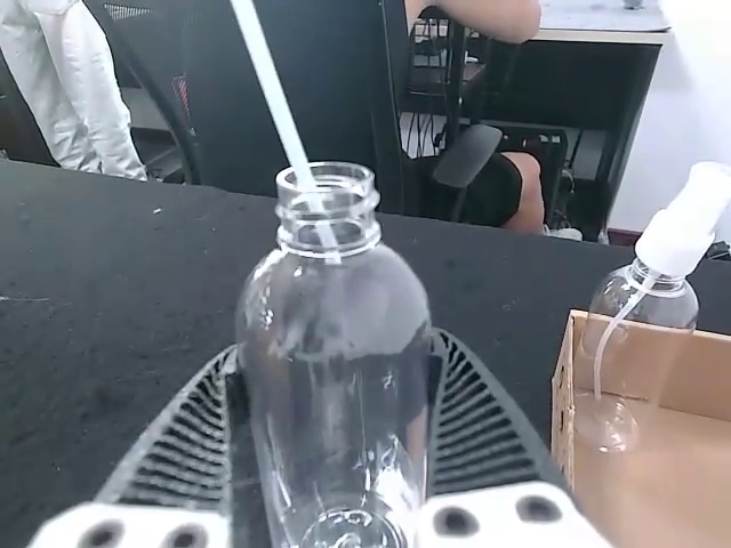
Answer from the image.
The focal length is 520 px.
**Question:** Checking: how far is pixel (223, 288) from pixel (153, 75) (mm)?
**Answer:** 493 millimeters

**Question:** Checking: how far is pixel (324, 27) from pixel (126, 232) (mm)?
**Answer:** 358 millimeters

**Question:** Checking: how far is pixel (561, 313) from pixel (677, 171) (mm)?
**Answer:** 1367 millimeters

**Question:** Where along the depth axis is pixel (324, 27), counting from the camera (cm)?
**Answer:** 61.8 centimeters

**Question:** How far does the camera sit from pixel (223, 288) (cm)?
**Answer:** 35.6 centimeters

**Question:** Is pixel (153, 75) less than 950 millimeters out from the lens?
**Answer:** Yes

